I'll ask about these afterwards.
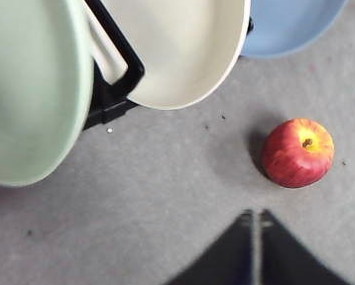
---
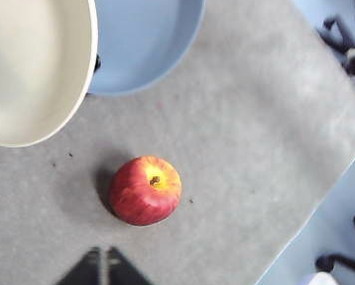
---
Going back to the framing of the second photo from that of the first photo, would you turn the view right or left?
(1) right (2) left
(1) right
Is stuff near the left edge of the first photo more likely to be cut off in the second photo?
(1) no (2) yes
(2) yes
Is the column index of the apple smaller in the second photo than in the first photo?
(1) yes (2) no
(1) yes
